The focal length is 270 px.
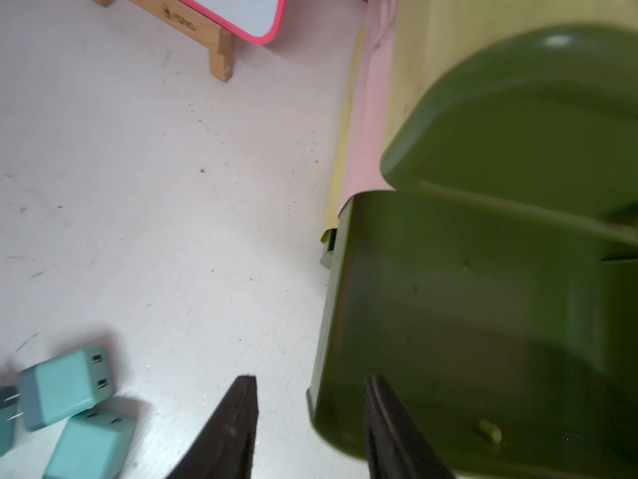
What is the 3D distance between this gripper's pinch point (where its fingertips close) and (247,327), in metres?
0.155

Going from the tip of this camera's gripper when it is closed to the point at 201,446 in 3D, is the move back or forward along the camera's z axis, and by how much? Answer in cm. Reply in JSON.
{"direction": "back", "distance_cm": 3.0}

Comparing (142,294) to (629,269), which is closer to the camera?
(629,269)

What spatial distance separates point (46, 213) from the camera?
0.231 metres

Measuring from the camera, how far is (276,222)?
0.258 metres

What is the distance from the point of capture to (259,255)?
0.250 m

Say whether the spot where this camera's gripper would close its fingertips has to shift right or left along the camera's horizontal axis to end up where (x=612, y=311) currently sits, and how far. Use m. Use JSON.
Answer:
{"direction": "right", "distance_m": 0.195}

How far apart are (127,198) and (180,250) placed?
6.7cm

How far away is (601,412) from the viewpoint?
17.2 centimetres

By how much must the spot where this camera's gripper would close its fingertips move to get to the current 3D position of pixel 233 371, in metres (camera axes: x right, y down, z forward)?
(-0.073, 0.053, 0.131)

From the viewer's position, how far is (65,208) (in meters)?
0.235

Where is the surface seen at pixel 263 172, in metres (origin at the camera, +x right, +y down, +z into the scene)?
(-0.056, -0.063, 0.267)

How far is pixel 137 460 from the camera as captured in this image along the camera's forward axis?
0.673ft

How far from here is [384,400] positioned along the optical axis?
0.080 m

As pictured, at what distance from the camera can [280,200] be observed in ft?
0.865

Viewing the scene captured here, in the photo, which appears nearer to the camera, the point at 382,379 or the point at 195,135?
the point at 382,379

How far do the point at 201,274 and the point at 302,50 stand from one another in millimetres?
254

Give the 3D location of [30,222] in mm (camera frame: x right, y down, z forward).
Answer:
(-249, -13, 228)

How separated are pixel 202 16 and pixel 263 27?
55mm

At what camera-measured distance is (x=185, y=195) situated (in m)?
0.252

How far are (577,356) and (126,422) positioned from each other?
33.3 cm

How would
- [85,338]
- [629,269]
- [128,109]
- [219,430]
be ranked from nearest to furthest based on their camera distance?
[219,430] → [629,269] → [85,338] → [128,109]

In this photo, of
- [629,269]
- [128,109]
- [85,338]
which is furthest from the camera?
[128,109]

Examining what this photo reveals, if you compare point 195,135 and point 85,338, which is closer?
point 85,338

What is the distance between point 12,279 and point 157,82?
0.680ft

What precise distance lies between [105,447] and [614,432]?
1.088ft

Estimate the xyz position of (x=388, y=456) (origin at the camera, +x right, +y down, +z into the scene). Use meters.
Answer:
(0.019, 0.054, 0.072)
